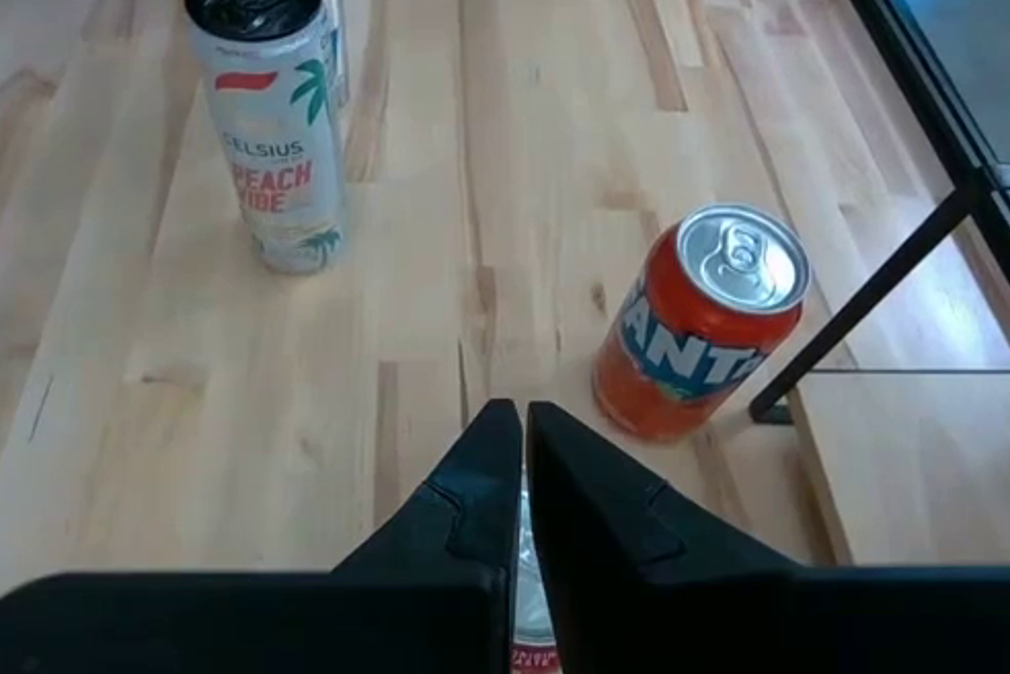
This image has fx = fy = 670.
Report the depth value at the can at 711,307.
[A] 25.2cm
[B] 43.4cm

A

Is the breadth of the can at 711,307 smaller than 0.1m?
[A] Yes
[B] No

A

